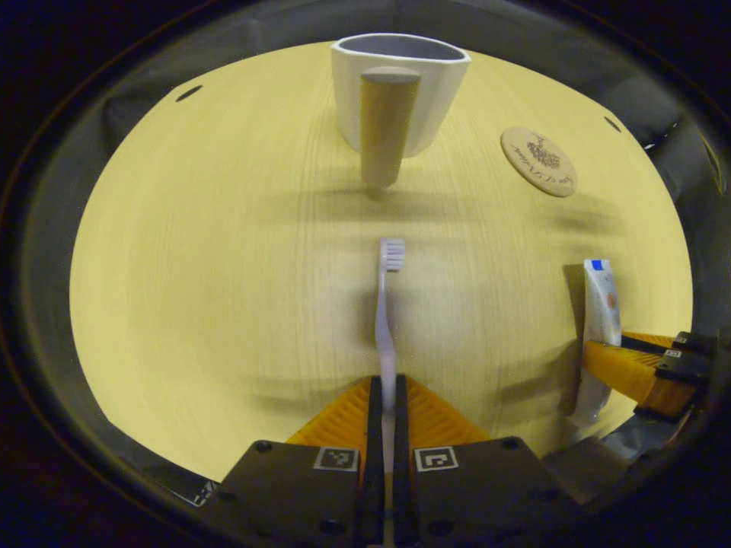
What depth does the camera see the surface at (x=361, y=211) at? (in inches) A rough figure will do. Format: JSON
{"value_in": 6}
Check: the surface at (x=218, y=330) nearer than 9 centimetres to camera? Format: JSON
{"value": false}
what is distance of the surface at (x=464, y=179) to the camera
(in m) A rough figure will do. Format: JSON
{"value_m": 0.16}
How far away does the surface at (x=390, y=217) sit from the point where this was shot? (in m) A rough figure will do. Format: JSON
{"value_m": 0.15}
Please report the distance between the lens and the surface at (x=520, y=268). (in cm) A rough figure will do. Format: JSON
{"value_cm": 15}
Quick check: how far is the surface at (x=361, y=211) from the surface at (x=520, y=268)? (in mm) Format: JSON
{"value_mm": 119}
